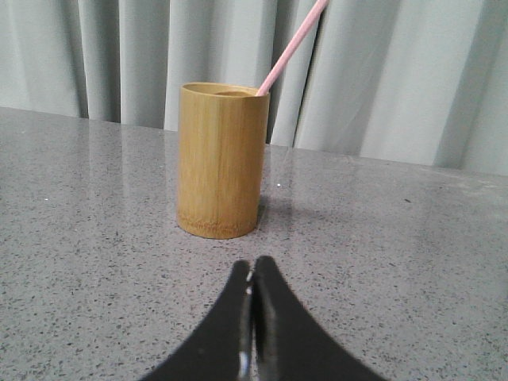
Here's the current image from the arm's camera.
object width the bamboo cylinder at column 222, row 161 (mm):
73
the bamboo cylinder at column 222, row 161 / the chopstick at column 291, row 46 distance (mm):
109
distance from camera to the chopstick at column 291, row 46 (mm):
318
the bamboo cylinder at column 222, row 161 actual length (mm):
148
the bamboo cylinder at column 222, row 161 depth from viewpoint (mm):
324
